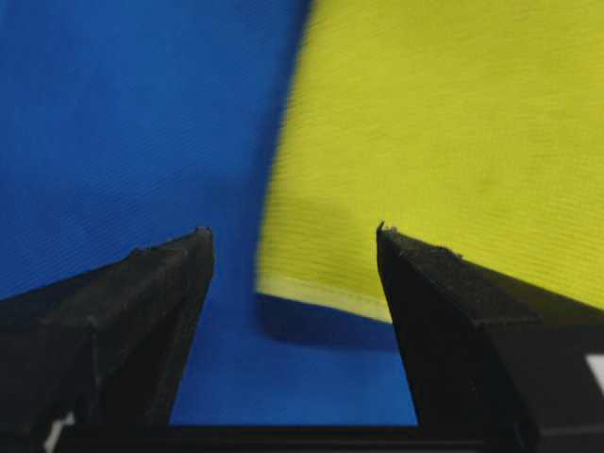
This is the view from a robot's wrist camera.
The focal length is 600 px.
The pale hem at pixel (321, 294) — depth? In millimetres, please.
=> 163 mm
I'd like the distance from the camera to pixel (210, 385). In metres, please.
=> 0.164 m
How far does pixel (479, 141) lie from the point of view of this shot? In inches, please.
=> 6.8 in
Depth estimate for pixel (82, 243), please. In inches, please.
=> 6.6 in
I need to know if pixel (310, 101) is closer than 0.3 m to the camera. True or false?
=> true
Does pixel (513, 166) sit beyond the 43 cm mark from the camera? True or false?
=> false
